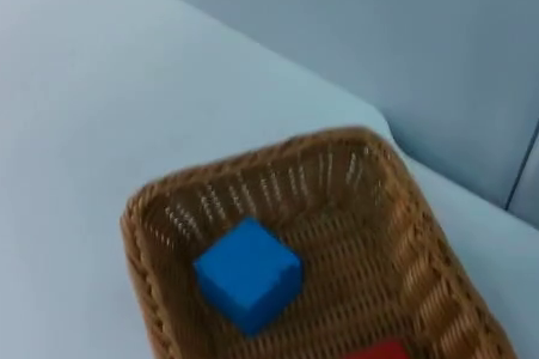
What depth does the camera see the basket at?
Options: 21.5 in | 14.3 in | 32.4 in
21.5 in

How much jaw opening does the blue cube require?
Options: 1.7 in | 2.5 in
2.5 in

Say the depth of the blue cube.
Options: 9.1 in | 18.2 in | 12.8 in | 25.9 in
18.2 in

